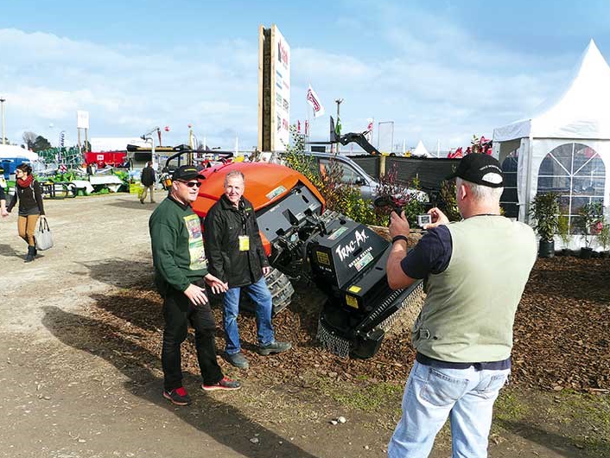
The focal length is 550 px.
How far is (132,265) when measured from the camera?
9289 mm

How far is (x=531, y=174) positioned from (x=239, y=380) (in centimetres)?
797

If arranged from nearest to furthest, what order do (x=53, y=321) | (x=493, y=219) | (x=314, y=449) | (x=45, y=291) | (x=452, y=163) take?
(x=493, y=219) → (x=314, y=449) → (x=53, y=321) → (x=45, y=291) → (x=452, y=163)

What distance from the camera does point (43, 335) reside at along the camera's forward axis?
5706 mm

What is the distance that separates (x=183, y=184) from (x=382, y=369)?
225 cm

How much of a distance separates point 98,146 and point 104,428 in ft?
170

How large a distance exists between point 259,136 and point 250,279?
4351 mm

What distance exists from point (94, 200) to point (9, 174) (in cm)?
459

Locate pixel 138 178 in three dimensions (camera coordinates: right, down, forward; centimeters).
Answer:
(-911, -276, 2982)

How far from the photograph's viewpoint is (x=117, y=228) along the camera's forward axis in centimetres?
1375

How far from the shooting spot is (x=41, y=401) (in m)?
4.14

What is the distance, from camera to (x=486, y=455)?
2425mm

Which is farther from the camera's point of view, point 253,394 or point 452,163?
point 452,163

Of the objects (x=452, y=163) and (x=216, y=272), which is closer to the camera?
(x=216, y=272)

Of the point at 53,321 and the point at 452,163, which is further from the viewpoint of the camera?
the point at 452,163

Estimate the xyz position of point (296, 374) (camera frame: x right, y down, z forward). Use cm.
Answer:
(-7, 123, 459)

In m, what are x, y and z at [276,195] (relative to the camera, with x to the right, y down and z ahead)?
(-0.29, -0.33, 5.50)

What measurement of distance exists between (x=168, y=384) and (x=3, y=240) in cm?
997

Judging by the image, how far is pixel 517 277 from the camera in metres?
2.30

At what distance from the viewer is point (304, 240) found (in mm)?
5433

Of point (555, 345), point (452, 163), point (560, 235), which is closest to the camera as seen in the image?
point (555, 345)

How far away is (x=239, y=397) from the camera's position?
4.17 meters

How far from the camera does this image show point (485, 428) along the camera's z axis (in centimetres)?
243
